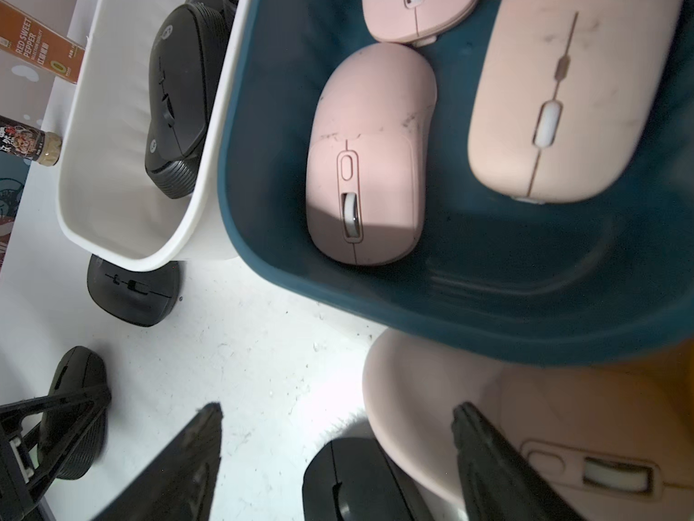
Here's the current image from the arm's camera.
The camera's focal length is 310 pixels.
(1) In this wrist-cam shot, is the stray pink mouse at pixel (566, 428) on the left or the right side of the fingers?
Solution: right
